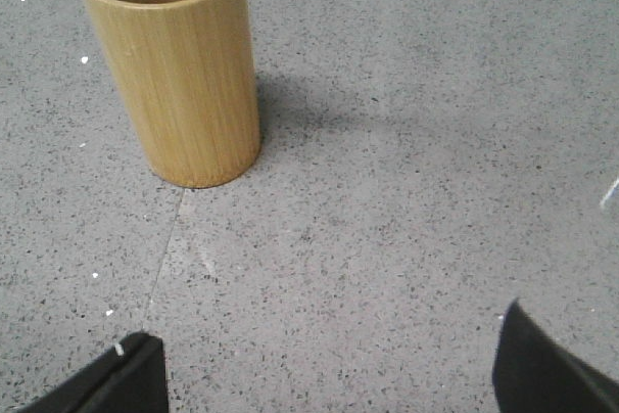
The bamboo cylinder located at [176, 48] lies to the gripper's left.
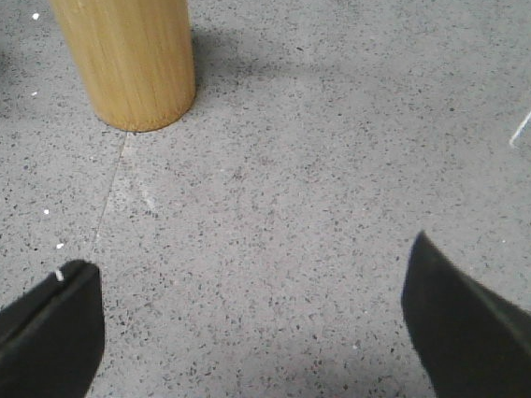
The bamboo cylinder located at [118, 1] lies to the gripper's left.
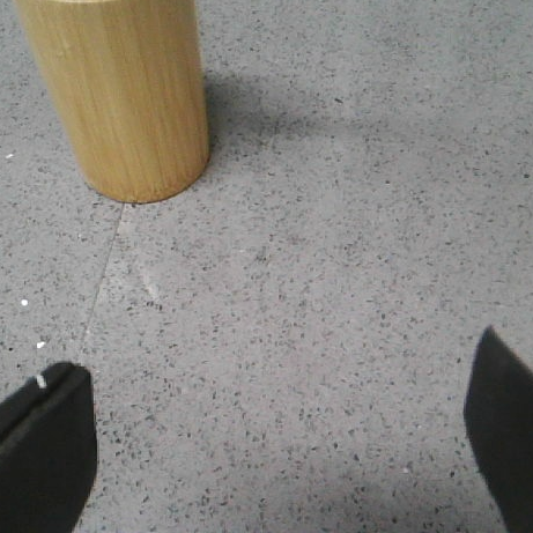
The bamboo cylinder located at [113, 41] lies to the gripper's left.
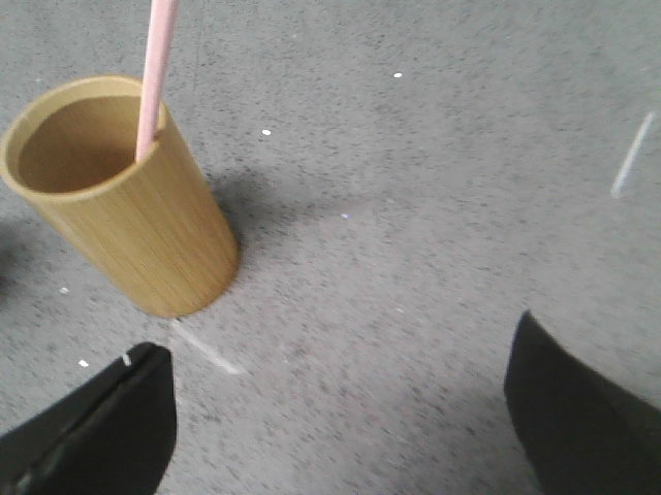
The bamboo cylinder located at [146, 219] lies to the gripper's left.
